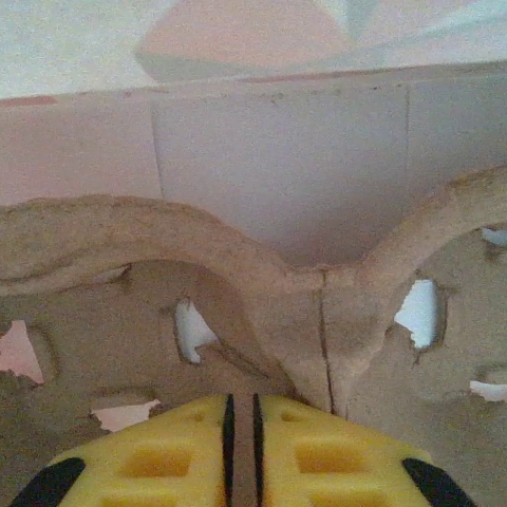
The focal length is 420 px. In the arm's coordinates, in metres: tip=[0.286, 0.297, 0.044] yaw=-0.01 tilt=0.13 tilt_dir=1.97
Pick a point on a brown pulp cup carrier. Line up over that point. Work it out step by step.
Brown pulp cup carrier: at (115, 306)
Going straight down, the gripper lands at: (246, 386)
Error right in the image ≈ -0.034 m
Error up in the image ≈ 0.018 m
Image right, in the arm's axes = (cos(yaw), sin(yaw)) = (cos(-0.01), sin(-0.01)) = (1.000, -0.010)
Image up, in the arm's axes = (-sin(yaw), cos(yaw)) = (0.010, 1.000)
Move = error right × image right + error up × image up = -0.034 × (1.000, -0.010) + 0.018 × (0.010, 1.000) = (-0.034, 0.018) m
Goal = tip + move = (0.286, 0.297) + (-0.034, 0.018) = (0.252, 0.315) m
Distance to move = √((-0.034)² + 0.018²) = 0.038 m
Lined up before moving (within 0.02 m)? 0.038 ≥ 0.02, so no
